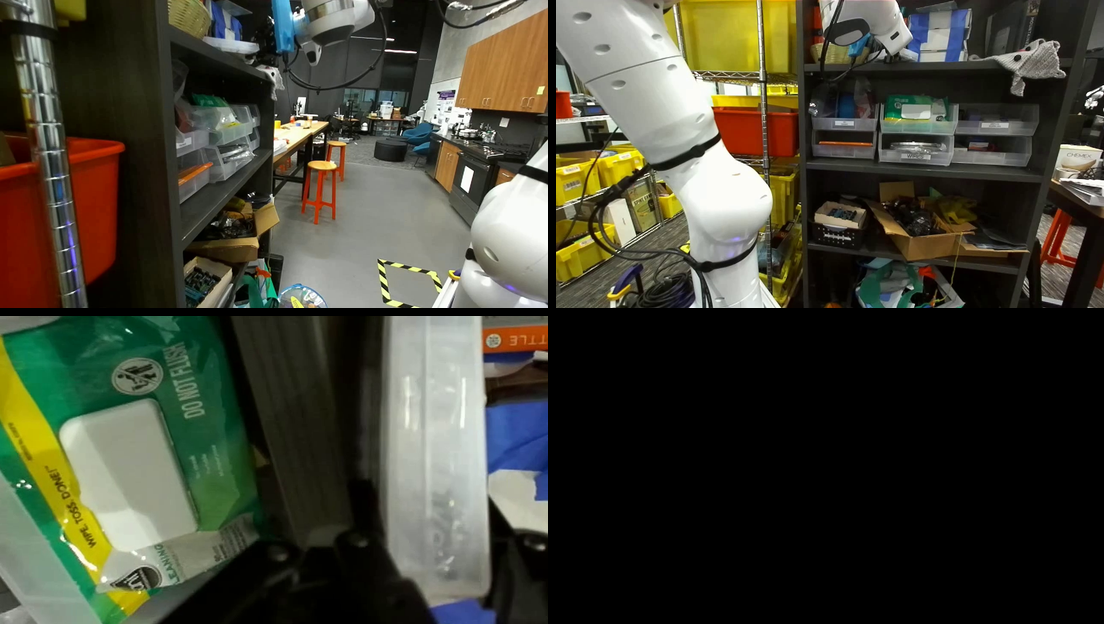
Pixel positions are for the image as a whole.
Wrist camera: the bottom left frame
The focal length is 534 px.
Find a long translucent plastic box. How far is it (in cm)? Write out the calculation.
Position in the image: (434, 400)
Edges: (381, 402), (485, 399)
Span in pixels = √((485 − 381)² + (402 − 399)²) = 104 px
Physical span ≈ 2.8 cm
Distance from the camera = focal length × physical span / span in pixels = 534 × 2.8 / 104 = 14.4 cm
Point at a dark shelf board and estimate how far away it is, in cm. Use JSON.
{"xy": [286, 363], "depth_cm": 16.2}
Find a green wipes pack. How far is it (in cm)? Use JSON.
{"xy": [132, 444], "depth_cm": 34.1}
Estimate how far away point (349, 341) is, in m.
0.191
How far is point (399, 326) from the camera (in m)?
0.150
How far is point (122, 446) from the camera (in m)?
0.339
